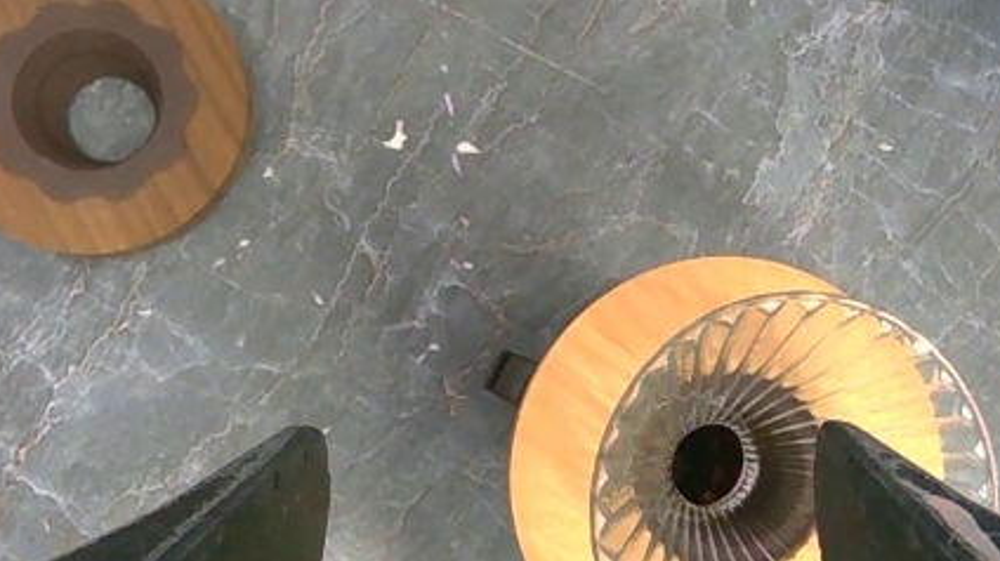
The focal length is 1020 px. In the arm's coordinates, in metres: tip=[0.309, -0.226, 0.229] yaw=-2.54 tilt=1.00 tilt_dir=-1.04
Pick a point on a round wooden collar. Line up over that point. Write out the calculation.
Round wooden collar: at (88, 17)
Spot straight below the gripper: (522, 442)
Gap right in the picture ≈ -0.137 m
Gap up in the picture ≈ 0.136 m
Picture right, in the arm's axes = (cos(yaw), sin(yaw)) = (cos(-2.54), sin(-2.54)) = (-0.824, -0.566)
Picture up, in the arm's axes = (-sin(yaw), cos(yaw)) = (0.566, -0.824)
Move = gap right · picture right + gap up · picture up = -0.137 · (-0.824, -0.566) + 0.136 · (0.566, -0.824) = (0.190, -0.035) m
Target = tip + move = (0.309, -0.226) + (0.190, -0.035) = (0.499, -0.261) m
Length of the move = √(0.190² + (-0.035)²) = 0.193 m
Lined up before moving (within 0.02 m)? 0.193 ≥ 0.02, so no
